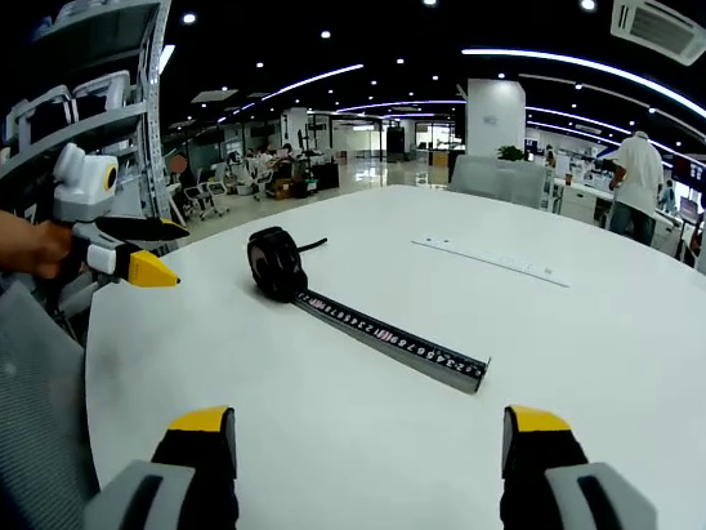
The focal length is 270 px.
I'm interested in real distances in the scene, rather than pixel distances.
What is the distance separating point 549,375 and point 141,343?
0.46m

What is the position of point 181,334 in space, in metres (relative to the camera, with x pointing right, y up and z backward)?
(-0.213, -0.080, -0.279)

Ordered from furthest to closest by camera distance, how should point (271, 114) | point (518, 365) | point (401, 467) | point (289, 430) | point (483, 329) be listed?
1. point (271, 114)
2. point (483, 329)
3. point (518, 365)
4. point (289, 430)
5. point (401, 467)

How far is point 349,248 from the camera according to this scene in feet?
1.59

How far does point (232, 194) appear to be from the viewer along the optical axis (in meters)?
5.40

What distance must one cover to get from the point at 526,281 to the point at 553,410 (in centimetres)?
23.8

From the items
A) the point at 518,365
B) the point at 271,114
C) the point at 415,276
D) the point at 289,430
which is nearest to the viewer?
the point at 289,430

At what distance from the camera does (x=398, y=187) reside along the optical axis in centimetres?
106.6

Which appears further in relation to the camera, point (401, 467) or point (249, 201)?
point (249, 201)

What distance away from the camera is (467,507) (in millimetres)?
106

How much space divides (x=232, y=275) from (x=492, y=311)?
1.270 ft

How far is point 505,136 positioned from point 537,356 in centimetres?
559.8

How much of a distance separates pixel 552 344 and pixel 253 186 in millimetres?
5697

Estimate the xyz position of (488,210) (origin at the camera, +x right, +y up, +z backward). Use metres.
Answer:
(0.400, 0.167, -0.729)

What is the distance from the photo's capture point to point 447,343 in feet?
0.82

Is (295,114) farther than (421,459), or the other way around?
(295,114)

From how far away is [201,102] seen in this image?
4.50 metres

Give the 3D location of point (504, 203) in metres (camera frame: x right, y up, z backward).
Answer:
(0.534, 0.230, -0.851)

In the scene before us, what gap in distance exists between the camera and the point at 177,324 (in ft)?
0.97

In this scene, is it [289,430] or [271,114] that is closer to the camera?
[289,430]

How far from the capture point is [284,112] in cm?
550.5

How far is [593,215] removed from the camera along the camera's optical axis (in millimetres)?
2260

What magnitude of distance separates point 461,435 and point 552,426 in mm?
110
